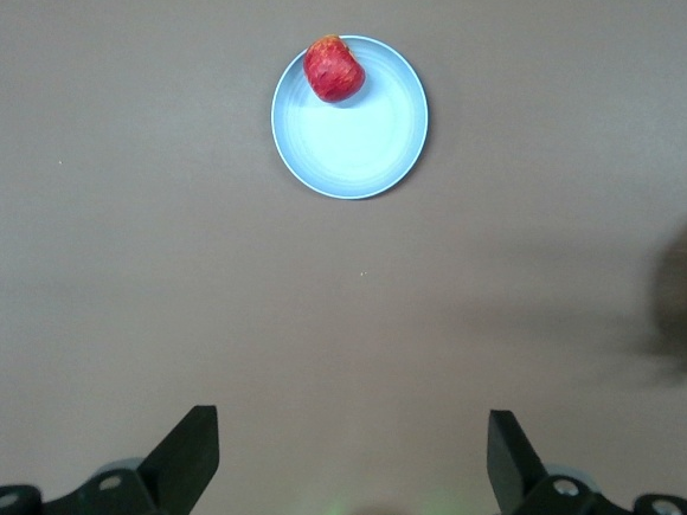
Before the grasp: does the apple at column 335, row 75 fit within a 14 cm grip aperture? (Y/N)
Y
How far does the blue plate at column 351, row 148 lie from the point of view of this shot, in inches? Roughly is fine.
around 24 in
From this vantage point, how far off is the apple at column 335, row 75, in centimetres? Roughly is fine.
around 52 cm
